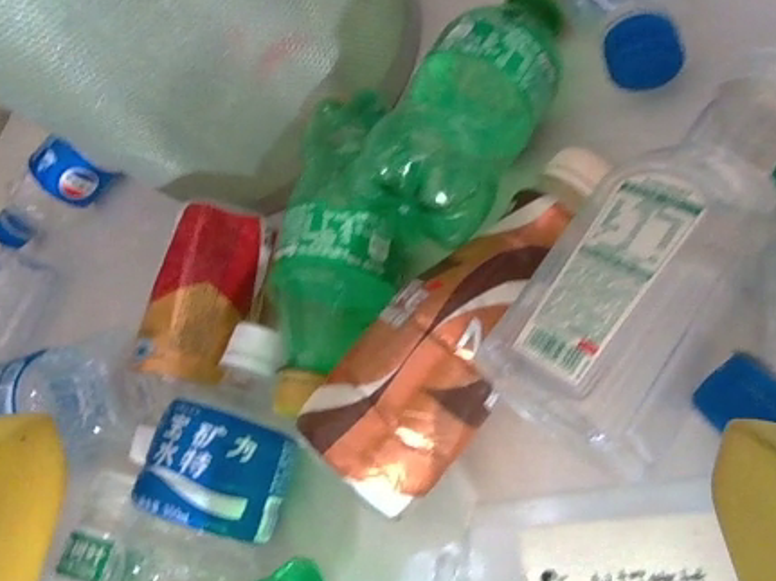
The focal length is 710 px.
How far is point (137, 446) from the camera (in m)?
0.341
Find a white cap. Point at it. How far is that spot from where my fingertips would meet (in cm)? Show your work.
Where the fingertips would meet: pixel (390, 454), depth ≈ 9.4 cm
White cap: pixel (258, 346), depth ≈ 32.5 cm
Ahead = object depth − fingertip depth = 32.5 − 9.4 = 23.1 cm
Right of the fingertips ≈ -5.7 cm
Down from the fingertips ≈ 3.3 cm
Distance = √(ahead² + right² + down²) = √(23.1² + (-5.7)² + 3.3²) = 24.0 cm
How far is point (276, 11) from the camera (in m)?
0.340
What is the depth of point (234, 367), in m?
0.325
